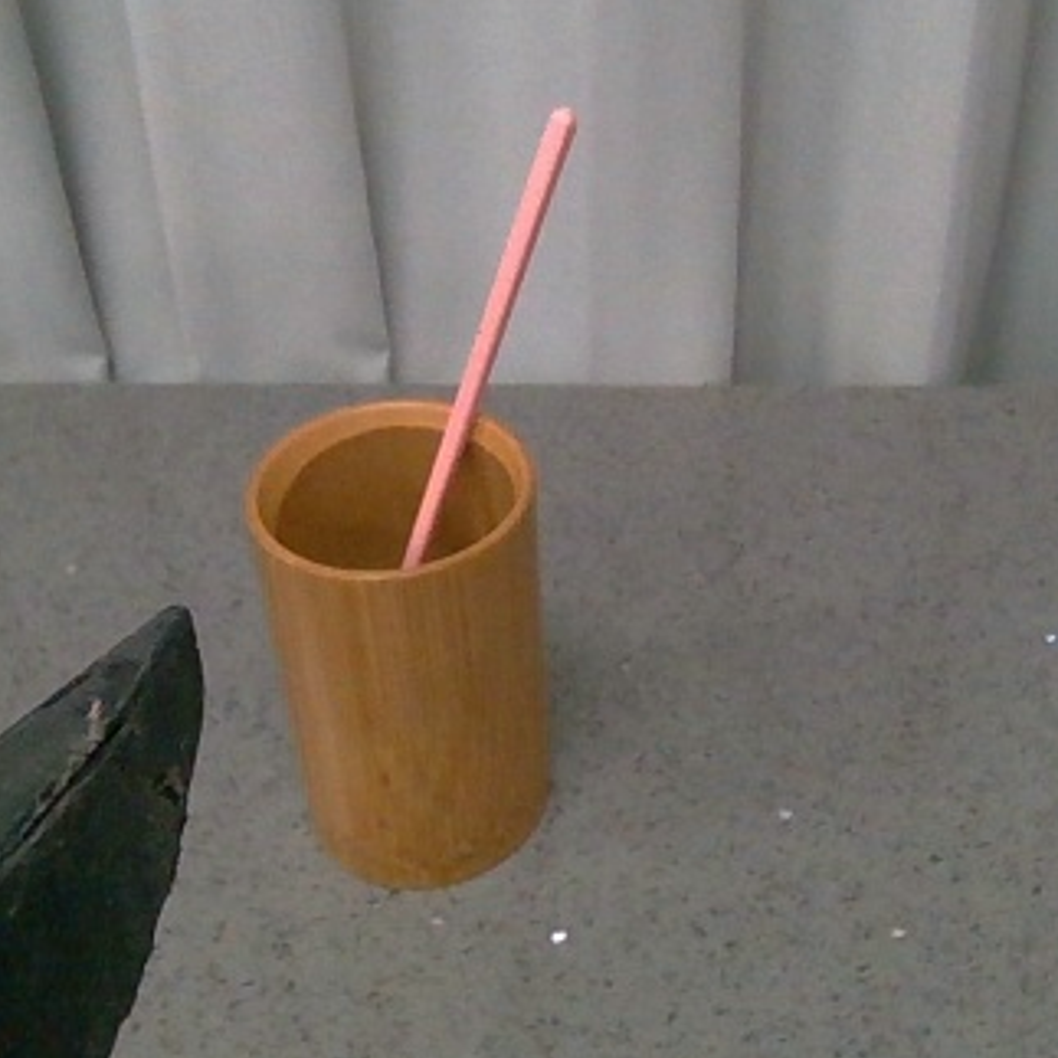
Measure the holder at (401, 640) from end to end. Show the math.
True size ≈ 14.8 cm
Endpoints: (385, 401), (413, 885)
Size in pixels = √((413 − 385)² + (885 − 401)²) = 485 px
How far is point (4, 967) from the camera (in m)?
0.073
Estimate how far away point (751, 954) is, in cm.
38.3
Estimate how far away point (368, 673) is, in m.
0.352
